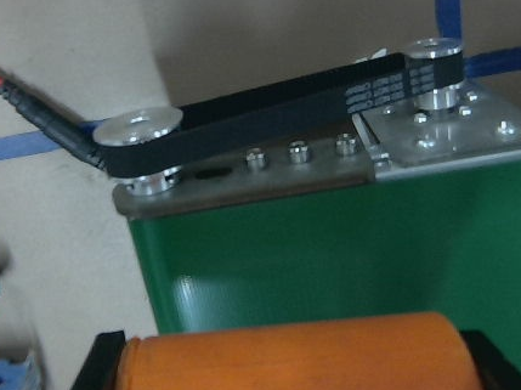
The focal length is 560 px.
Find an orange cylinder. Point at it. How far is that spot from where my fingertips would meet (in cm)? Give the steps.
Where the fingertips would meet: pixel (286, 346), depth ≈ 16.0 cm
Orange cylinder: pixel (386, 373), depth ≈ 12.6 cm
Ahead = object depth - fingertip depth = 12.6 - 16.0 = -3.4 cm
Right of the fingertips ≈ 2.0 cm
Down from the fingertips ≈ -0.6 cm
Total distance = √(ahead² + right² + down²) = √((-3.4)² + 2.0² + (-0.6)²) = 4.0 cm
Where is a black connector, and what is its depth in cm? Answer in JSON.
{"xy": [64, 133], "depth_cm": 23.3}
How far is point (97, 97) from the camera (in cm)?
23.4
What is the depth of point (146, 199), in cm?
17.5
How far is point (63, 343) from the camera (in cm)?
28.3
